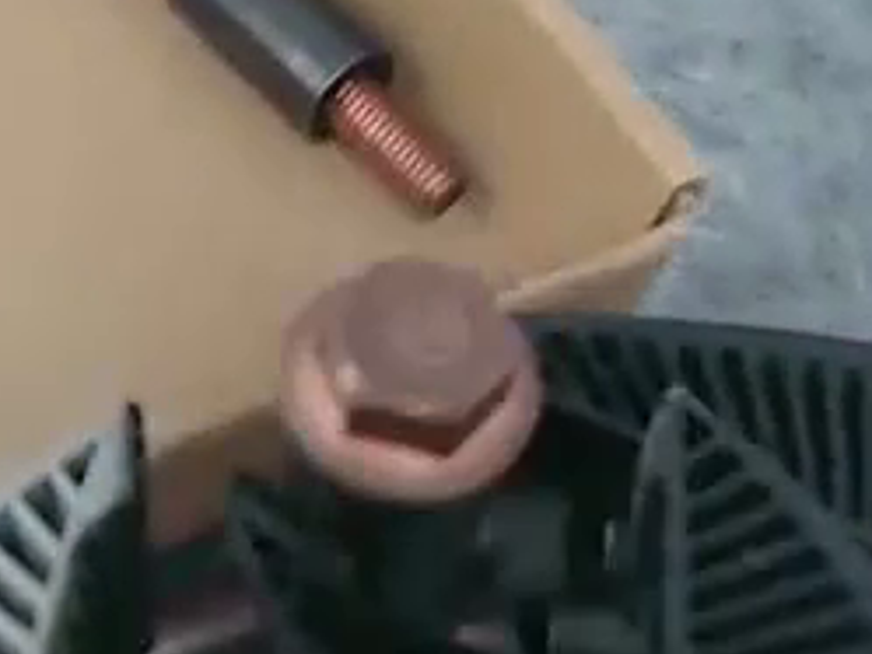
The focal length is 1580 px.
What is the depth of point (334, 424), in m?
0.125
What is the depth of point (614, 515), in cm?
15.4
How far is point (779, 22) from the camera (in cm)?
27.3
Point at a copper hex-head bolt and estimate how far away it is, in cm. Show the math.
Pixel: (411, 375)
Endpoints: (281, 381), (541, 381)
Size in the image = 541 - 281 = 260 px
Real size ≈ 2.1 cm
Distance from the camera = focal length × real size / size in the image = 1580 × 2.1 / 260 = 12.8 cm
